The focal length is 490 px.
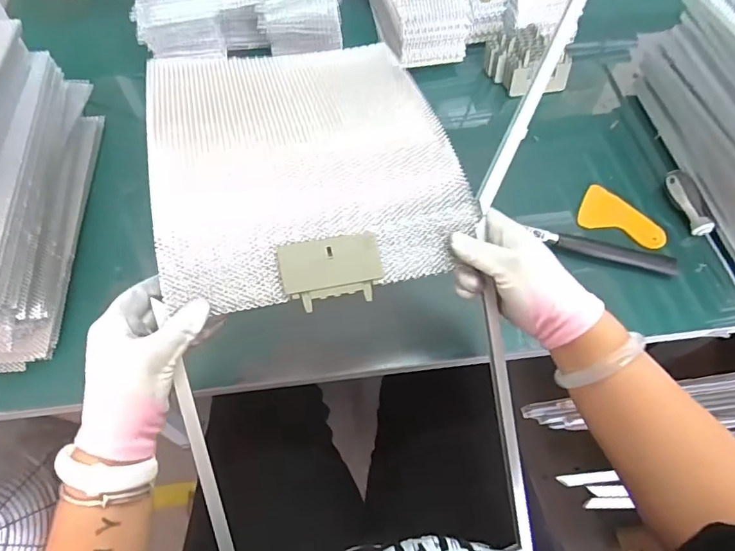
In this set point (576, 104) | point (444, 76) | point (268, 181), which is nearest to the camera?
point (268, 181)

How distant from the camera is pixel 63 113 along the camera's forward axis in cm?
56.6

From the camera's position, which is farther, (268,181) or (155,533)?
(155,533)

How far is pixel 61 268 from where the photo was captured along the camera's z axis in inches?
20.44

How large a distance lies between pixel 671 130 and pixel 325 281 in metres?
0.554

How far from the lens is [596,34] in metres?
1.322

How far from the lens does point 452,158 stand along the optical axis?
465mm

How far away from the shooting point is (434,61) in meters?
0.743

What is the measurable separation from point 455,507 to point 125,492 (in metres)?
0.430

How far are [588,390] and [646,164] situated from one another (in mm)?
446

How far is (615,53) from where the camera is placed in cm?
128.8

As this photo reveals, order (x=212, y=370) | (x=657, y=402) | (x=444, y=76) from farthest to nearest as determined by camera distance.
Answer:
(x=444, y=76) → (x=212, y=370) → (x=657, y=402)

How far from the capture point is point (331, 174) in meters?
0.467

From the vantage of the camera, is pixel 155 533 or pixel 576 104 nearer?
pixel 155 533

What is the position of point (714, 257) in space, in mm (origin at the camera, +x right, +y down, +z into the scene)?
(409, -21, 616)

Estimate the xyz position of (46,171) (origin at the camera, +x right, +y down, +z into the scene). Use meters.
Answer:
(-0.351, -0.113, 0.511)

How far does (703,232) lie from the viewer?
0.621 metres

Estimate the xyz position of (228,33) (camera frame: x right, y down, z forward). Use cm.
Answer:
(-20.7, -35.8, 71.1)

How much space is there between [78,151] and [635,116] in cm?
76.0

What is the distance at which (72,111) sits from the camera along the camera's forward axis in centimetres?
58.5

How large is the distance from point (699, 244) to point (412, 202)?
1.338 feet

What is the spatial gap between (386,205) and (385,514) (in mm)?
446

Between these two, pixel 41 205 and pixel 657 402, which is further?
pixel 41 205
